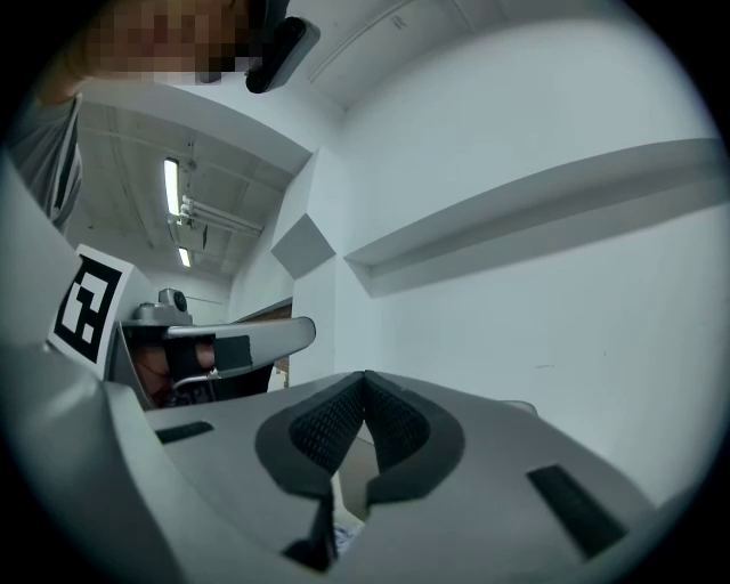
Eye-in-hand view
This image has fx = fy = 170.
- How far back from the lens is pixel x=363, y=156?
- 749 millimeters
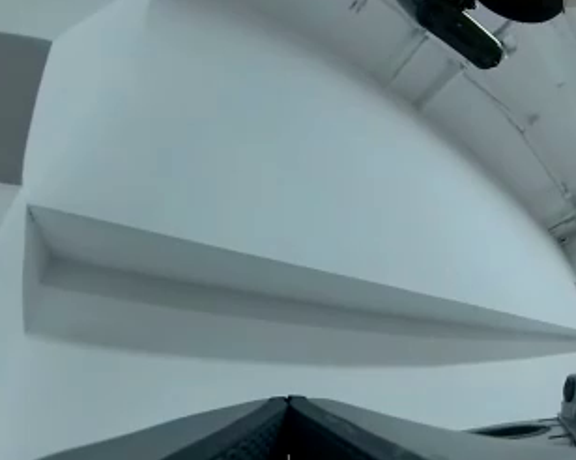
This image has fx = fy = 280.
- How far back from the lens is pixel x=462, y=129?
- 2042 millimeters
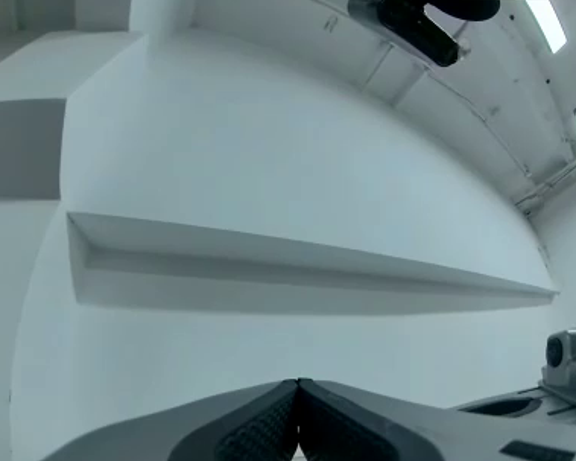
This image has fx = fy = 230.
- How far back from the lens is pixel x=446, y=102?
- 1733 millimeters
